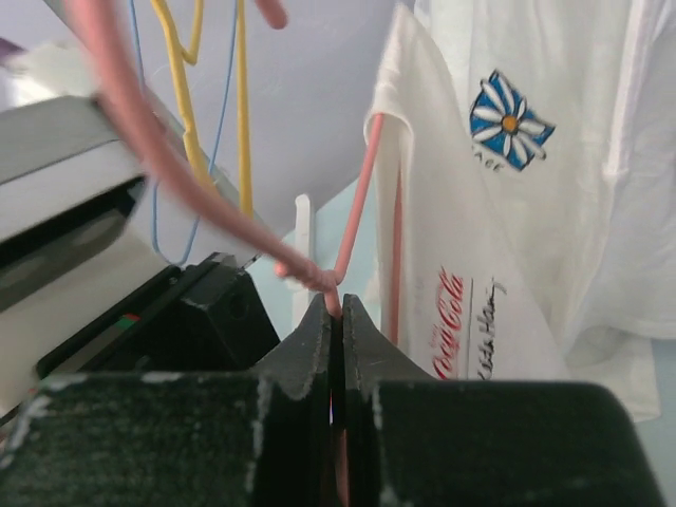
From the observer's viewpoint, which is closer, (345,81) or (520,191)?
(520,191)

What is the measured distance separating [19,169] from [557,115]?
334mm

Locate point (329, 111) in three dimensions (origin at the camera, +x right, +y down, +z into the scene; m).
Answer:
(-0.025, -0.262, 0.744)

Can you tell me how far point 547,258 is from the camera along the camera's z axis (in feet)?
1.357

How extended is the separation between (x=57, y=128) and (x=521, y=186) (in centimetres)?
37.9

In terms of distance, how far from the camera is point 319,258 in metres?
0.704

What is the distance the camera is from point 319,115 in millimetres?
742

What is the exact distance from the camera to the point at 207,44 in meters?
0.593

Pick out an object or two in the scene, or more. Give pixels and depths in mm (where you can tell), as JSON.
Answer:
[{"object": "pale-pink hanger", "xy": [356, 200]}, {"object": "white daisy-print t-shirt", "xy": [549, 136], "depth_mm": 329}]

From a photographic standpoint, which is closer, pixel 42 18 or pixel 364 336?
pixel 364 336

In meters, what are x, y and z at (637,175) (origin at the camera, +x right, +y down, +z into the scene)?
(0.176, -0.048, 0.244)

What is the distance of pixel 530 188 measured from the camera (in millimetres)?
377

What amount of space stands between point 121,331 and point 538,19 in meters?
0.316

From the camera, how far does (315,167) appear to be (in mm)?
801

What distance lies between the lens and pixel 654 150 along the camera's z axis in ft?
0.745

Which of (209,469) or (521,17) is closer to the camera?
(209,469)

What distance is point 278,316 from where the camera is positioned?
2.212 ft

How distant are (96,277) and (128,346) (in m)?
0.027
